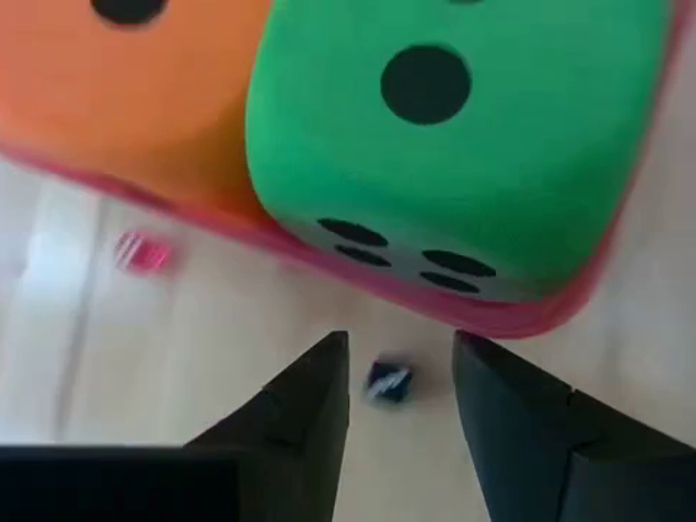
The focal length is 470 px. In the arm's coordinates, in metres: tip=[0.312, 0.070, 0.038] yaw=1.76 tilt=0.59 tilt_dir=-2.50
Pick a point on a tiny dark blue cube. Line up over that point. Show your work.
Tiny dark blue cube: at (389, 380)
Where the gripper would land: (436, 348)
Gap right in the image: about -0.015 m
Gap up in the image: about -0.011 m
Image right, in the arm's axes = (cos(yaw), sin(yaw)) = (cos(1.76), sin(1.76)) = (-0.188, 0.982)
Image up, in the arm's axes = (-sin(yaw), cos(yaw)) = (-0.982, -0.188)
Move = gap right * image right + gap up * image up = -0.015 * (-0.188, 0.982) + (-0.011) * (-0.982, -0.188) = (0.014, -0.013) m
Target = tip + move = (0.312, 0.070) + (0.014, -0.013) = (0.326, 0.057) m
Distance to move = sqrt(0.014^2 + (-0.013)^2) = 0.019 m
Lined up before moving (within 0.02 m)? 0.019 < 0.02, so yes
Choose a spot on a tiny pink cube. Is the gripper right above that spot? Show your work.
Tiny pink cube: at (142, 257)
Where the gripper would land: (436, 348)
Gap right in the image: about -0.122 m
Gap up in the image: about 0.038 m
Image right, in the arm's axes = (cos(yaw), sin(yaw)) = (cos(1.76), sin(1.76)) = (-0.188, 0.982)
Image up, in the arm's axes = (-sin(yaw), cos(yaw)) = (-0.982, -0.188)
Move = gap right * image right + gap up * image up = -0.122 * (-0.188, 0.982) + 0.038 * (-0.982, -0.188) = (-0.014, -0.127) m
Target = tip + move = (0.312, 0.070) + (-0.014, -0.127) = (0.298, -0.057) m
Distance to move = sqrt((-0.014)^2 + (-0.127)^2) = 0.128 m
Lined up (within 0.02 m)? 0.128 >= 0.02, so no
